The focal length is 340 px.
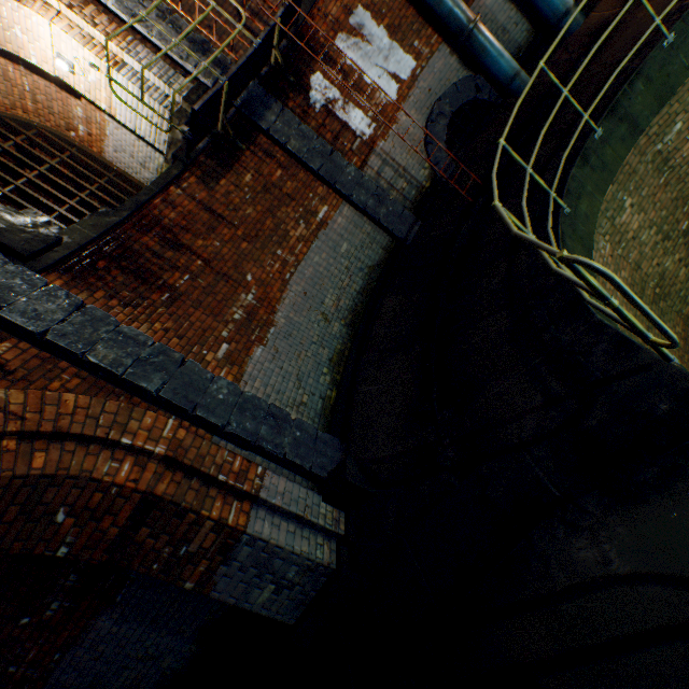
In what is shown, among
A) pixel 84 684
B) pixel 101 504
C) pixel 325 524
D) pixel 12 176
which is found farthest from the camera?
pixel 12 176

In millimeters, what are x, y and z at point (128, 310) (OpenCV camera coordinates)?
(-2687, -422, 4289)

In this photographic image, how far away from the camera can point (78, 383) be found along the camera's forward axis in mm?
3357

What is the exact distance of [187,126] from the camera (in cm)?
604

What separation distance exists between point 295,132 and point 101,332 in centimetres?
530

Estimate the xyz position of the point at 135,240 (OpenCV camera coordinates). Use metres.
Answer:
(-2.98, -1.48, 4.91)

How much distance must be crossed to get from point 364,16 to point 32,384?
8.66 meters

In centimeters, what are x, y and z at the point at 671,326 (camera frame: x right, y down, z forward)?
(562, -31, 593)

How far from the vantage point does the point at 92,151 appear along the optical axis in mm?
7965

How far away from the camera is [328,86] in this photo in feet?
23.4

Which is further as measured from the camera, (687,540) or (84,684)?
(84,684)

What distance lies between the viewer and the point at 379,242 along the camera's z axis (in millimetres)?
7484

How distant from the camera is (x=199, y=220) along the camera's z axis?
18.7 feet

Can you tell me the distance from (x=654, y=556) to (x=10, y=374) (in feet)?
16.7

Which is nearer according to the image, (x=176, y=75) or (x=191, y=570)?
(x=191, y=570)

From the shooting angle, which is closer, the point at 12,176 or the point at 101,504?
the point at 101,504

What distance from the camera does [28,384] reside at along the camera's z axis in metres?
3.08

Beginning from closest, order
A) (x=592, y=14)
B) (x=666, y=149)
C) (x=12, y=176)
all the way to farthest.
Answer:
(x=666, y=149) < (x=592, y=14) < (x=12, y=176)

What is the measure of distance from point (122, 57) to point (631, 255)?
360 inches

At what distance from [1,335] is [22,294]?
1.48 feet

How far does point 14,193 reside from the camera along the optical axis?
8992mm

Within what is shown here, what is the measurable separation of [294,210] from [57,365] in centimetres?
476

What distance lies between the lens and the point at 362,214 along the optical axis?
24.2 ft
